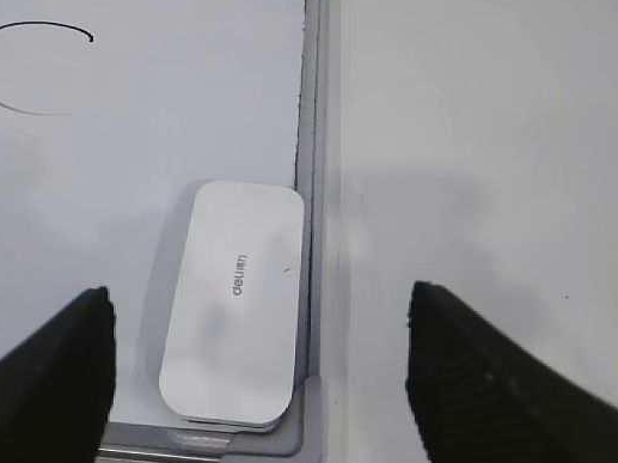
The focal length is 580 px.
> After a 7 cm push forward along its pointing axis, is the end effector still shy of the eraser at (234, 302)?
Yep
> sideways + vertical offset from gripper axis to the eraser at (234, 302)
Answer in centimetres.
Left by 1.0 cm; down by 8.9 cm
